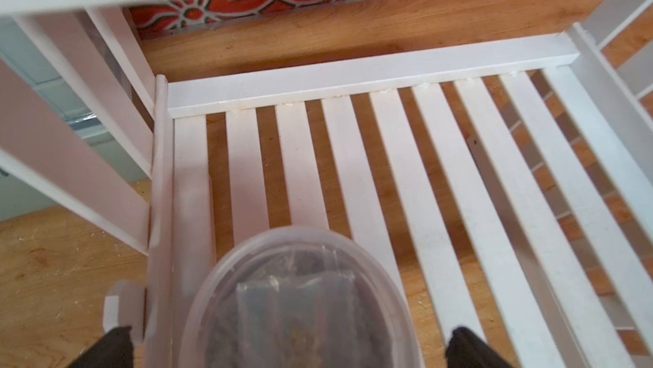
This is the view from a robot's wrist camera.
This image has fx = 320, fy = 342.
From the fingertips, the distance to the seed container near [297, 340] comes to 0.4 centimeters.
